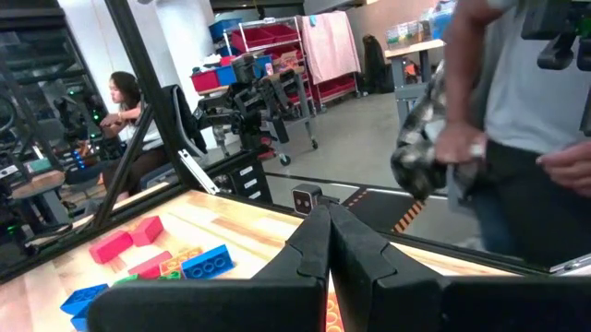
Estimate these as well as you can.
Is point [341, 127] or is point [184, 143] the farther one from the camera? Answer: Point [341, 127].
how far past point [166, 187] is point [66, 52], depth-wise
[centimetres] Answer: 234.7 cm.
Estimate, in the real 3D scene, the distance from point [66, 52] to point [222, 226]. [centimetres] Answer: 370.0 cm.
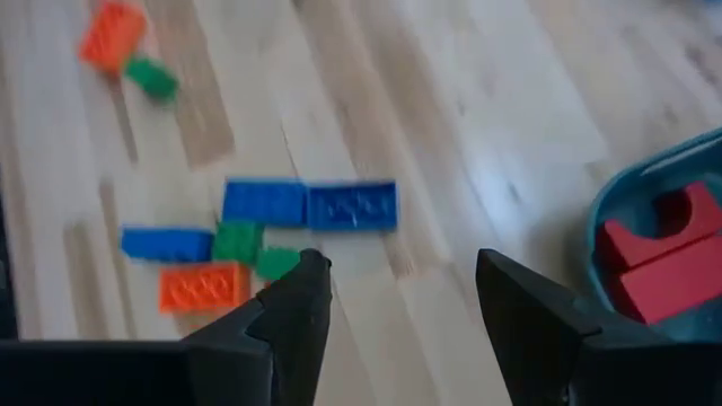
Is point [451, 151] or is point [241, 308] the farther one from the camera? Answer: Point [451, 151].
Estimate, in the real 3D scene, the distance from point [483, 108] to point [241, 308]. [centimetres] Answer: 25.3 cm.
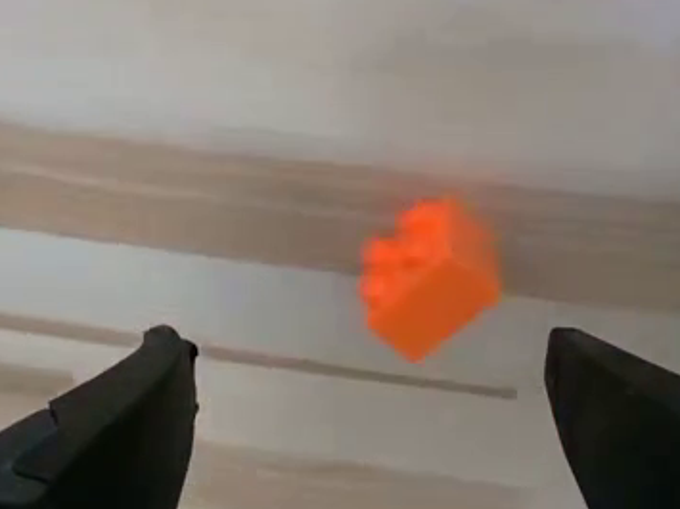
Is point [119, 339] or is point [230, 14] the farther one from the camera? Answer: Point [119, 339].
Estimate, in the real 3D scene, the distance from point [92, 173] to point [230, 14]. [centimetres] Answer: 6.5 cm.
